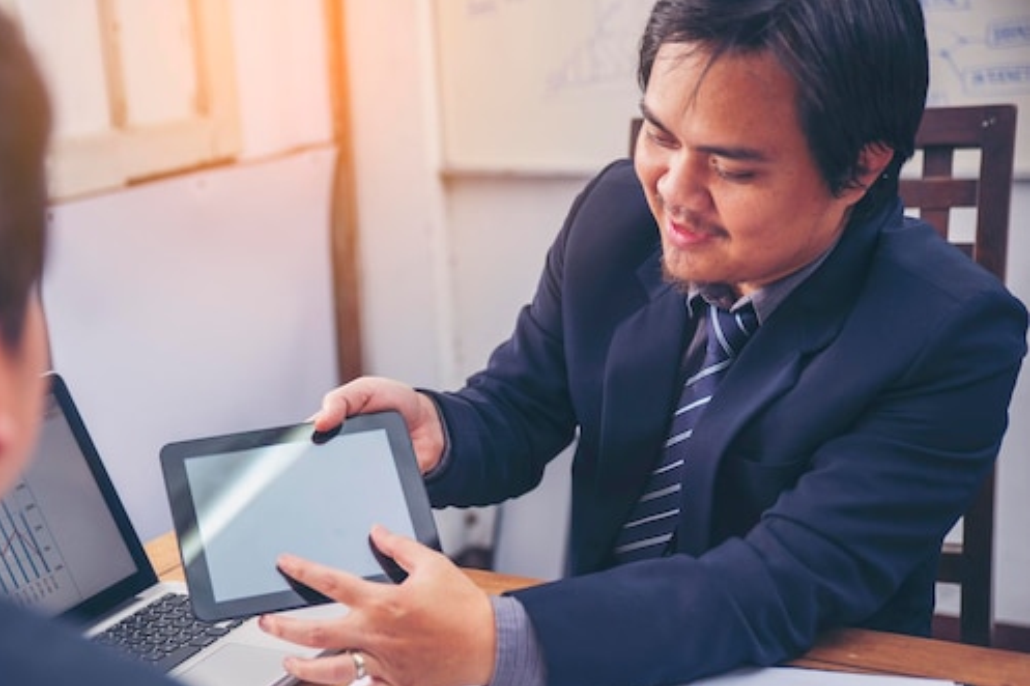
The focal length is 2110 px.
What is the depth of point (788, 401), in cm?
190.7
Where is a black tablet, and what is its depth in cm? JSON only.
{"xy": [289, 508], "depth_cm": 176.5}
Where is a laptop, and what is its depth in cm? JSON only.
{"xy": [106, 573], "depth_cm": 188.4}
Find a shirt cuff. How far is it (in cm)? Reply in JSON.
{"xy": [515, 651], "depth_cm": 167.4}
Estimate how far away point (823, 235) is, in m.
1.935
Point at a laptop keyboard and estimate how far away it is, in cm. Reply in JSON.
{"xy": [164, 631], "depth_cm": 184.1}
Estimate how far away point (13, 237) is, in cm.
109.9
